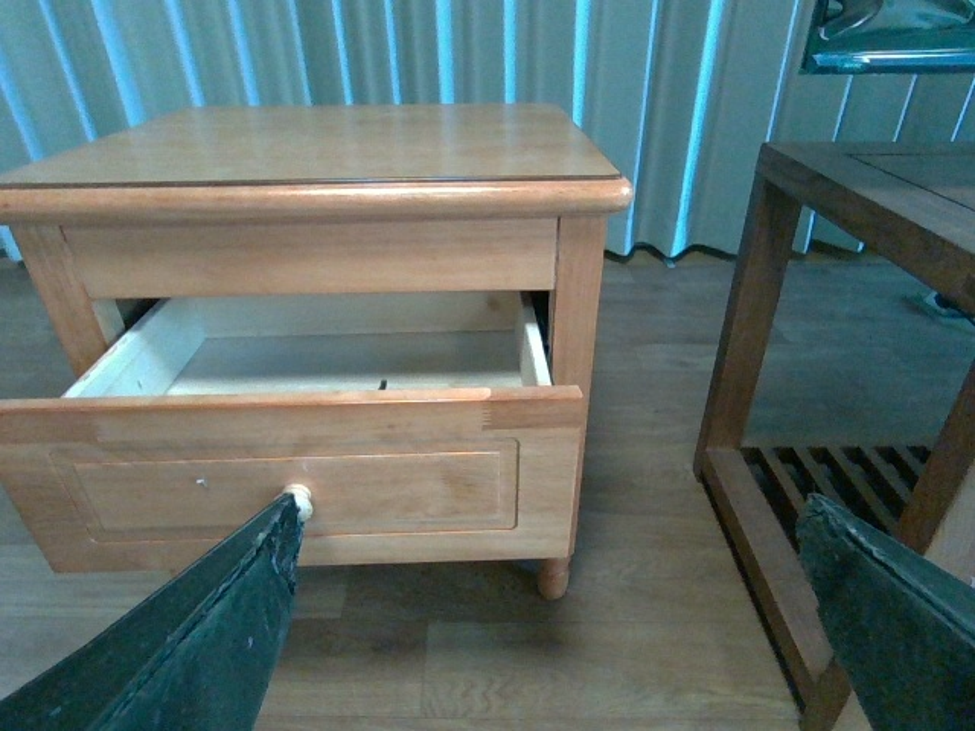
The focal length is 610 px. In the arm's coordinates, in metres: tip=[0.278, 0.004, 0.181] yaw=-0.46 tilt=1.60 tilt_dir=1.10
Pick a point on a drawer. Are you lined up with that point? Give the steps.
Drawer: at (421, 419)
Going straight down, the gripper lands: below the picture
Error right in the picture ≈ -0.052 m
Error up in the picture ≈ 0.238 m
Picture right, in the arm's axes = (cos(yaw), sin(yaw)) = (cos(-0.46), sin(-0.46)) = (0.896, -0.444)
Picture up, in the arm's axes = (-sin(yaw), cos(yaw)) = (0.444, 0.896)
Move = error right × picture right + error up × picture up = -0.052 × (0.896, -0.444) + 0.238 × (0.444, 0.896) = (0.059, 0.236) m
Goal = tip + move = (0.278, 0.004) + (0.059, 0.236) = (0.337, 0.240) m
Length of the move = √(0.059² + 0.236²) = 0.243 m
Lined up (within 0.02 m)? 0.243 ≥ 0.02, so no
